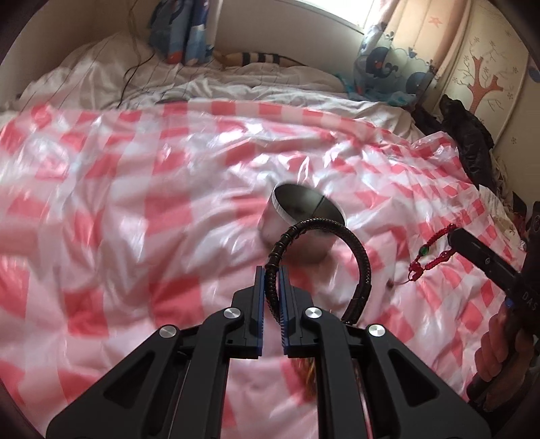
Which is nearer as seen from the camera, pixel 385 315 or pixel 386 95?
pixel 385 315

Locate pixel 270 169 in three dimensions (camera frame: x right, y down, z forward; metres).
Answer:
(0.004, -0.084, 0.336)

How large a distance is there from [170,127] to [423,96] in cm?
161.1

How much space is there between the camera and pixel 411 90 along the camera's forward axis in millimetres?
894

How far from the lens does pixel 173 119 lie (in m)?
0.371

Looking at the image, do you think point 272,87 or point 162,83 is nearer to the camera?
point 162,83

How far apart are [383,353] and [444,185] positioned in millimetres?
747

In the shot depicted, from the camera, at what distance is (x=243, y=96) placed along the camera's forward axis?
1.792 feet

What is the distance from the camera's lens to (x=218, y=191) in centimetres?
26.7

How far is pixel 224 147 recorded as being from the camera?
1.010 feet

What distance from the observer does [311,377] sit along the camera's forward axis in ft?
0.506

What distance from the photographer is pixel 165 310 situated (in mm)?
169

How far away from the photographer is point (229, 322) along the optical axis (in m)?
0.073

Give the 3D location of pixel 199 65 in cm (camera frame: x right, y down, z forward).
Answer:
(-25.5, -57.8, 58.7)

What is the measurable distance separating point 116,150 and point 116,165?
55 mm

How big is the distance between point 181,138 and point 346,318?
35.6cm

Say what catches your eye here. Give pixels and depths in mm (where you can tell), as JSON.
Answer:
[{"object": "black braided bracelet", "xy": [358, 257]}, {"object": "red cord", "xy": [429, 257]}, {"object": "round metal tin", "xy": [308, 245], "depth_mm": 222}]

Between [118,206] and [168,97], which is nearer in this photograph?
[118,206]
